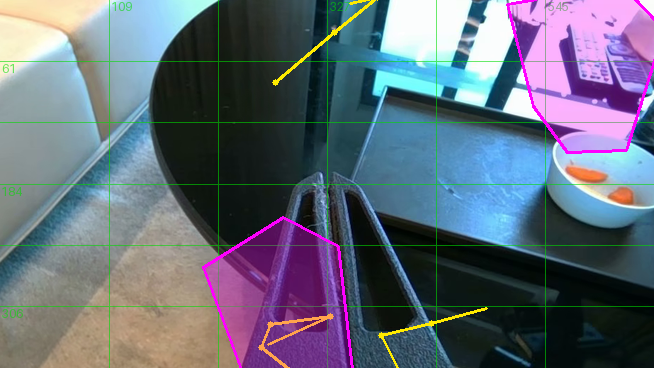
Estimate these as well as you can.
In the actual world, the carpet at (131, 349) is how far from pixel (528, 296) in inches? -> 26.8 inches.
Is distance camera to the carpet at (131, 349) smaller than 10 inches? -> Nope.
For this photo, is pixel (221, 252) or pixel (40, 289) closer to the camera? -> Pixel (221, 252).
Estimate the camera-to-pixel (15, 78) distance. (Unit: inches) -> 28.0 inches.
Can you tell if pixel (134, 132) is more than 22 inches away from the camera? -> Yep.
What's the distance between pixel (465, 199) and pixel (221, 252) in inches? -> 10.9 inches.
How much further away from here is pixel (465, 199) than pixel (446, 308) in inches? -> 4.0 inches.
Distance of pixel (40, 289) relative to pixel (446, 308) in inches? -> 32.0 inches.
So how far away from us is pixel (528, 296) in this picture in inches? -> 17.8 inches.
